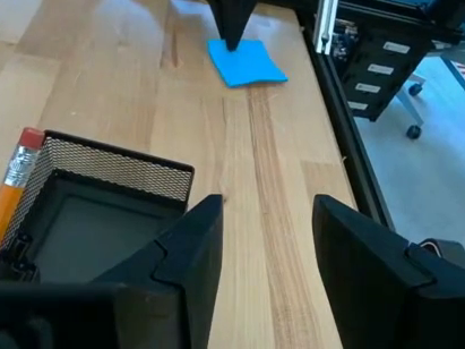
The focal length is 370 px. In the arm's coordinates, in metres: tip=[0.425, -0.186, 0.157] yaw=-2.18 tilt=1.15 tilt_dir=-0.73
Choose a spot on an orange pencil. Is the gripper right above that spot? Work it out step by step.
Orange pencil: pixel (2, 213)
Going straight down, the gripper lands: below the picture
Offset right in the picture ≈ -0.080 m
Offset up in the picture ≈ 0.009 m
Picture right, in the arm's axes = (cos(yaw), sin(yaw)) = (cos(-2.18), sin(-2.18)) = (-0.572, -0.820)
Picture up, in the arm's axes = (-sin(yaw), cos(yaw)) = (0.820, -0.572)
Move = offset right · picture right + offset up · picture up = -0.080 · (-0.572, -0.820) + 0.009 · (0.820, -0.572) = (0.053, 0.060) m
New position = tip + move = (0.425, -0.186) + (0.053, 0.060) = (0.478, -0.126) m
Length of the move = √(0.053² + 0.060²) = 0.080 m
Lined up (within 0.02 m)? 0.080 ≥ 0.02, so no
